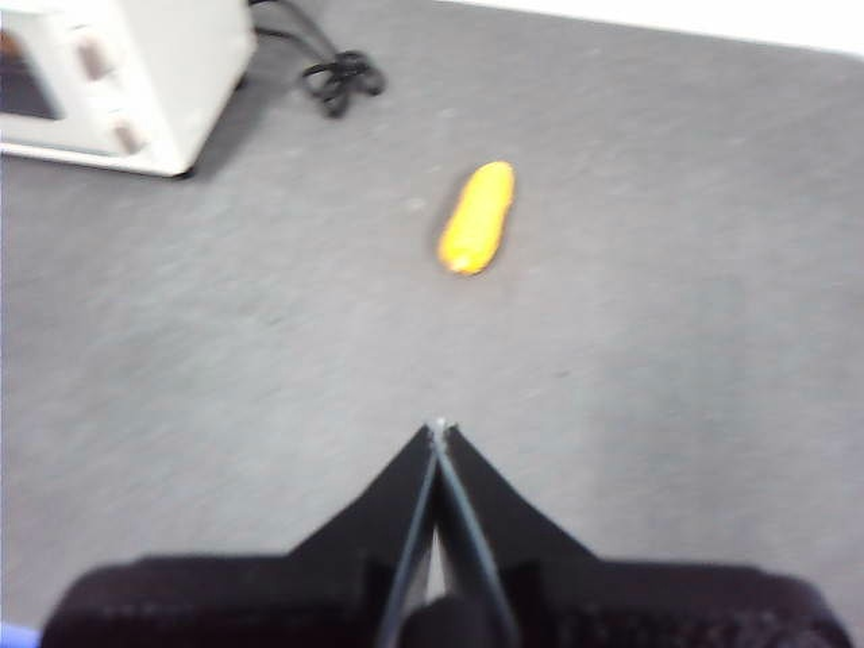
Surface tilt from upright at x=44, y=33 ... 0°
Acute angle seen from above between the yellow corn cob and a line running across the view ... 68°
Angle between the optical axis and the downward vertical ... 33°
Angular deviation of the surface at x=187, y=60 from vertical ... 2°
